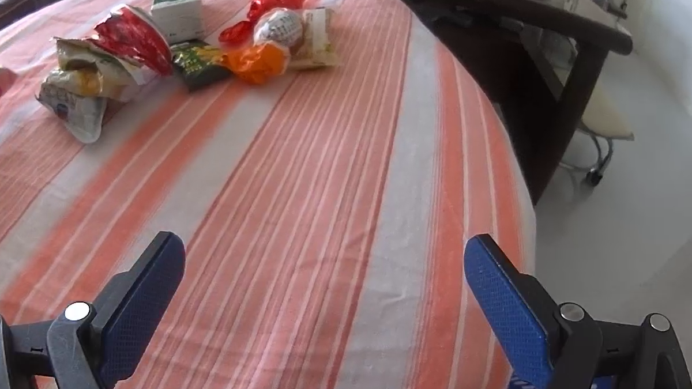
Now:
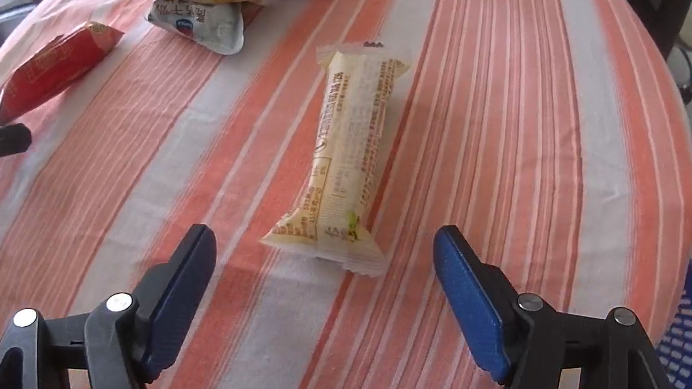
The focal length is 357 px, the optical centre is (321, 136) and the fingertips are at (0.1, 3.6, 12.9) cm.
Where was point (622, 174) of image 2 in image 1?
[415, 276]
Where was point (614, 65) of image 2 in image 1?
[440, 167]
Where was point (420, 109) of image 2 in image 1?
[224, 207]
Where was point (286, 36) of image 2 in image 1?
[136, 131]
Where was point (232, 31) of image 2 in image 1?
[94, 122]
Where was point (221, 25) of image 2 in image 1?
[87, 115]
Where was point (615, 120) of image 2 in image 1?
[423, 222]
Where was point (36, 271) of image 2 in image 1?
out of view
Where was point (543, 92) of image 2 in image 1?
[344, 197]
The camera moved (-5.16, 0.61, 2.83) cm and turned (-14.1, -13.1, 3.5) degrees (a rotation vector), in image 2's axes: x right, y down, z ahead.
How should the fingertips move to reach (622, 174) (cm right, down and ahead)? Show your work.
Same point in image 1: (415, 276)
Lens distortion: too large to triangulate
Depth ~ 11.1 cm
Right of the camera ~ 12.8 cm
Down from the camera ~ 1.6 cm
From the fingertips = (right, down, depth) - fingertips = (12.8, 1.6, 11.1) - (0.1, 3.6, 12.9) = (12.7, -2.0, -1.8) cm
Between the fingers? no
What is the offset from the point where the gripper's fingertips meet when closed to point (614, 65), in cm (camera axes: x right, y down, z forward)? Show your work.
Same point in image 1: (440, 167)
Lens distortion: too large to triangulate
Depth ~ 14.3 cm
Right of the camera ~ 16.0 cm
Down from the camera ~ -3.9 cm
From the fingertips = (right, down, depth) - fingertips = (16.0, -3.9, 14.3) - (0.1, 3.6, 12.9) = (15.9, -7.5, 1.4) cm
Between the fingers? no
